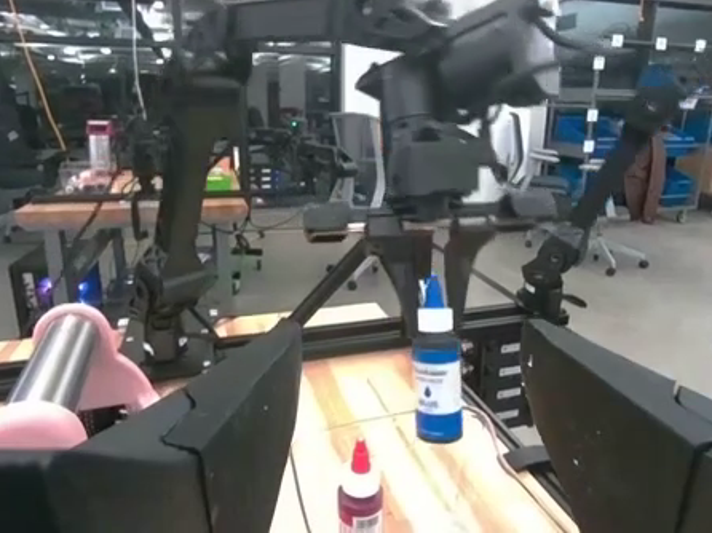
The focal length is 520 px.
**Question:** what in-plane offset gets the end effector aligned with the small blue bottle at column 436, row 343 in the wrist cam view
**Answer:** 3.6 centimeters to the right, 13.5 centimeters down

**Question:** The blue nozzle at column 433, row 288 on the left side of the tool?
**Answer:** no

**Question:** Say the depth of the blue nozzle at column 433, row 288.
**Answer:** 37.7 centimeters

**Question:** how far forward along the gripper's pointing direction is the small blue bottle at column 436, row 343 relative to the finger tips
**Answer:** 23.0 centimeters

